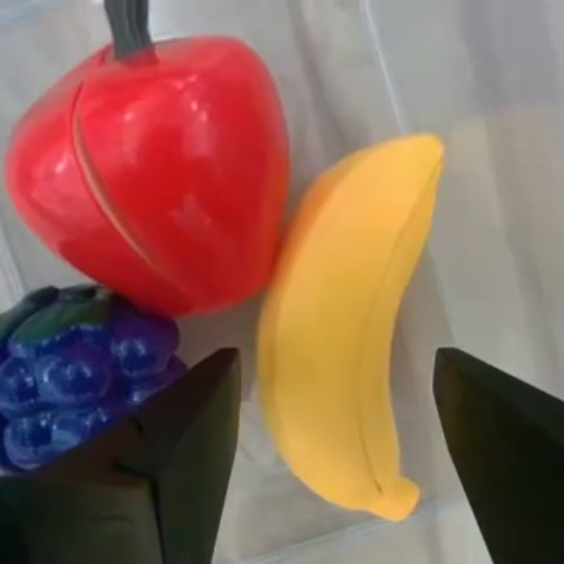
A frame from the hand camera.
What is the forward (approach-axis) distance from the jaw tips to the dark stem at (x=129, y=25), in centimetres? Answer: about 1.1 cm
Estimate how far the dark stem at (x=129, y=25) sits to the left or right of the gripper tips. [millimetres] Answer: left: 42 mm
